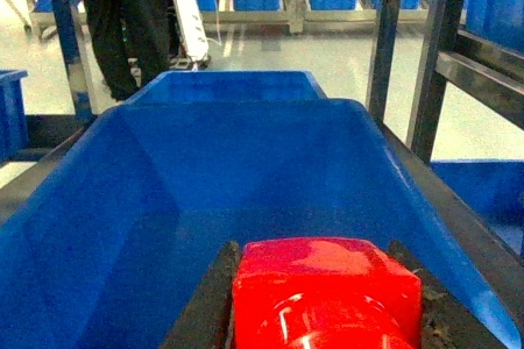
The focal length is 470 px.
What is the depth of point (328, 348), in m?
0.064
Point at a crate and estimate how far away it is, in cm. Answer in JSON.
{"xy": [41, 332], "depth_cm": 36.4}
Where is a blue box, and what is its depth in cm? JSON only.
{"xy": [170, 87], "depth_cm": 105.7}
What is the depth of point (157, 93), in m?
0.958
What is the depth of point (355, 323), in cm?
6.7
